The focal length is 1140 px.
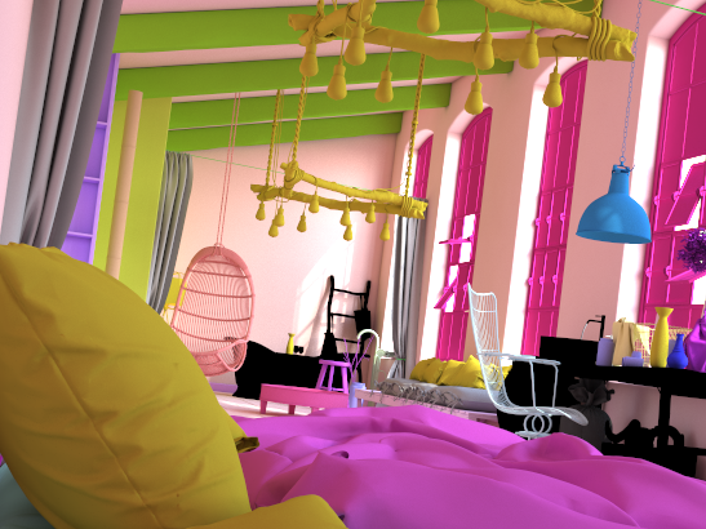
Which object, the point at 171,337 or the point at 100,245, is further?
the point at 100,245

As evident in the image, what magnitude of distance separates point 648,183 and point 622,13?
1585 millimetres

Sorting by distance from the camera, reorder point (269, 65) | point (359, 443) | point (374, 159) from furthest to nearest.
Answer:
1. point (374, 159)
2. point (269, 65)
3. point (359, 443)

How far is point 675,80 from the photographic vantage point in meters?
9.07

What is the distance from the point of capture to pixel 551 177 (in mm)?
11204

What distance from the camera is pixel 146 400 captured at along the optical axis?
83.3 inches

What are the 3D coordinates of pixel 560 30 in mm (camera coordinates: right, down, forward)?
(1991, -2239, 10957)

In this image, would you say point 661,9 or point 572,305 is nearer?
point 661,9

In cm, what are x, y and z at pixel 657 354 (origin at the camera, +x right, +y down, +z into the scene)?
(192, 57, 710)

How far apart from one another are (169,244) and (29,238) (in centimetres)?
821

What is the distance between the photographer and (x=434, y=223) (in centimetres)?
1392

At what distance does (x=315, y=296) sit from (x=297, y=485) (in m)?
13.3

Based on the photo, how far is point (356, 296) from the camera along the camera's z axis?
1588 cm

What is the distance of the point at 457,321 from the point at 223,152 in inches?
168

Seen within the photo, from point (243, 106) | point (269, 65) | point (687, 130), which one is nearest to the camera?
point (687, 130)

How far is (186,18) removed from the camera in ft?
30.1

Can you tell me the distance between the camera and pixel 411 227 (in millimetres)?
14116

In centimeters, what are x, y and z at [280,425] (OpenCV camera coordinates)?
(-21, 47, 336)

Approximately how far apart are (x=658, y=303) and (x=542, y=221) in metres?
2.63

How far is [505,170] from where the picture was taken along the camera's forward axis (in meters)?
11.8

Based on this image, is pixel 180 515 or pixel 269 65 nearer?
pixel 180 515

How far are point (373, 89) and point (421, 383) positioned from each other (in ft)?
13.6

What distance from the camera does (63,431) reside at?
206 cm
